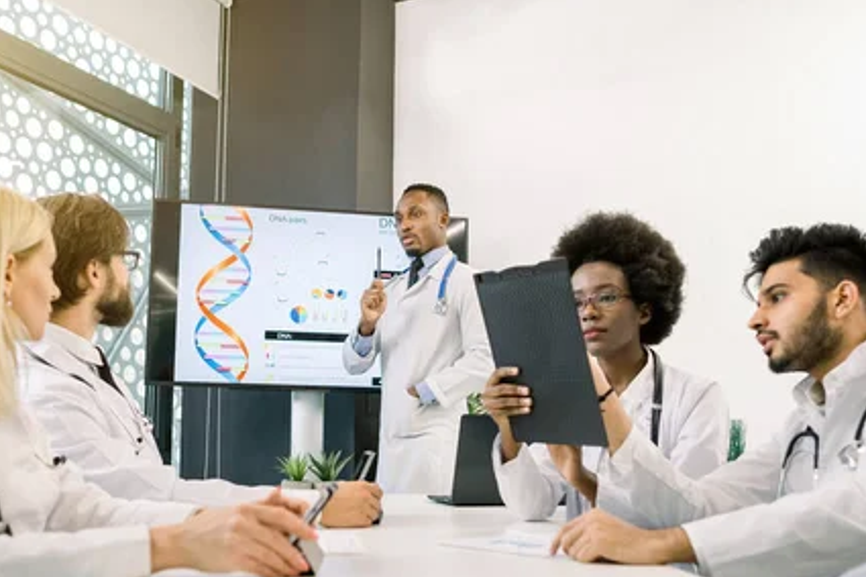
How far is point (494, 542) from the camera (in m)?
1.340
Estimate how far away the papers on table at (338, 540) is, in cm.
132.9
